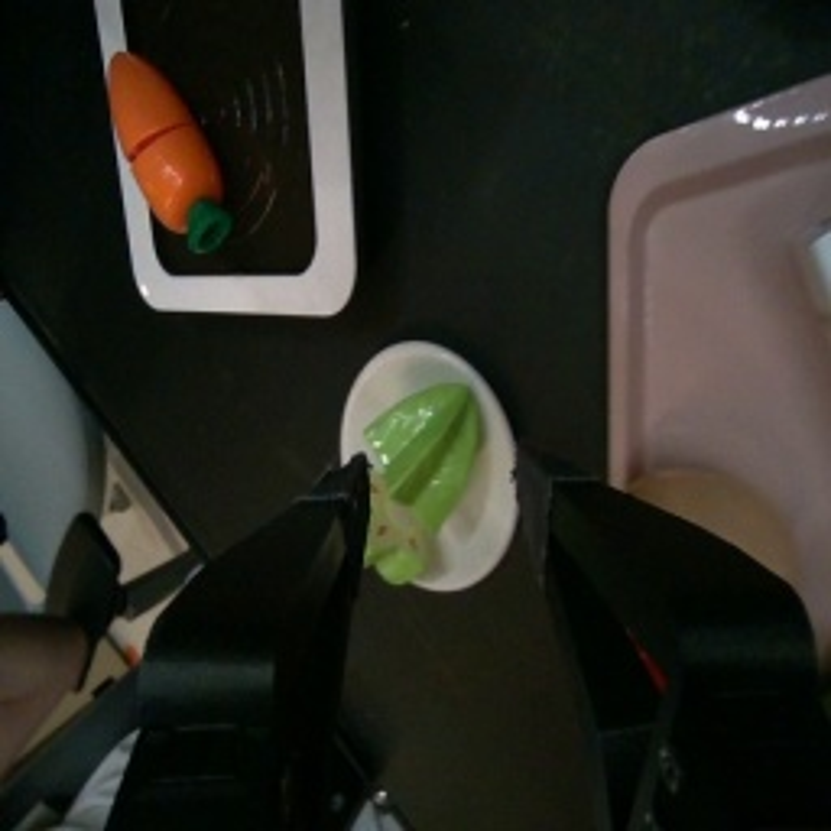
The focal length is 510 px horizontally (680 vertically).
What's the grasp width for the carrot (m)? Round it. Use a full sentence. From the image, the width of the carrot is estimated at 0.03 metres.
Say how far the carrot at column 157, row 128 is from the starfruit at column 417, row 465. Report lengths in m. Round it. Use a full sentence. The distance from the carrot to the starfruit is 0.16 metres.
